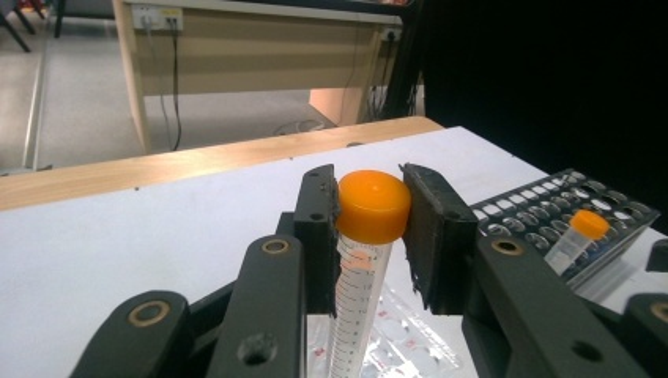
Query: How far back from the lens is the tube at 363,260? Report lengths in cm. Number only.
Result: 10.4
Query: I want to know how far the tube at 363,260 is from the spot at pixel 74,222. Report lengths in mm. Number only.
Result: 339
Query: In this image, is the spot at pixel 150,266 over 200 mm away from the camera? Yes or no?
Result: Yes
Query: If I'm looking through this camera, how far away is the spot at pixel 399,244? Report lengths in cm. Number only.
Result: 37.7
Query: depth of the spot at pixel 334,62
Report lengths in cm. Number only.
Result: 173.2
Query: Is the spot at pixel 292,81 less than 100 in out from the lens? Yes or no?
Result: Yes
